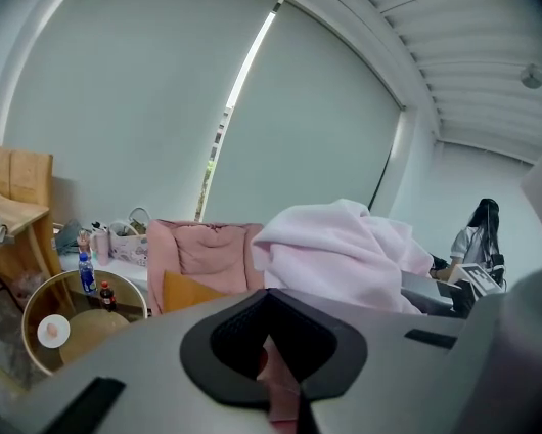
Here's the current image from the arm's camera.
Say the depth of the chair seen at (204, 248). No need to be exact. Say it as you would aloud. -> Six hundred fifty millimetres.
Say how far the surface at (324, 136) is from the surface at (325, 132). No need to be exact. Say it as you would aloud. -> Thirty-two millimetres.
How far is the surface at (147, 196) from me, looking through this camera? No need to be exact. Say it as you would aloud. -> Eight hundred six millimetres.
